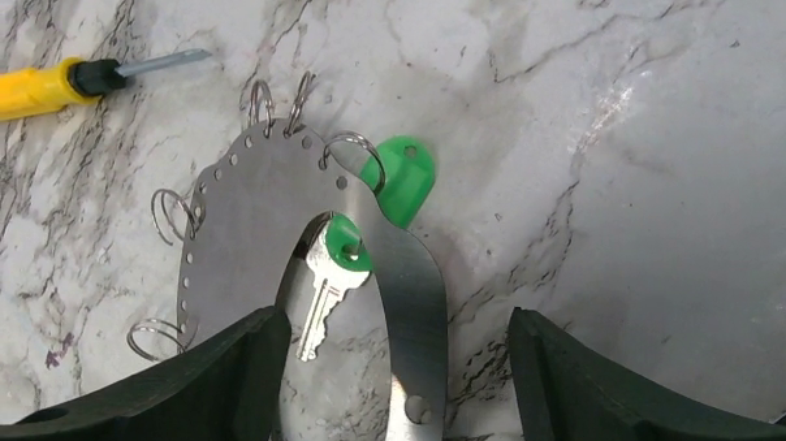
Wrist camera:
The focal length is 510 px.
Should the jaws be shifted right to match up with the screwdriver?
No
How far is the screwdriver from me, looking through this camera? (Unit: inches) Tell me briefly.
8.1 inches.
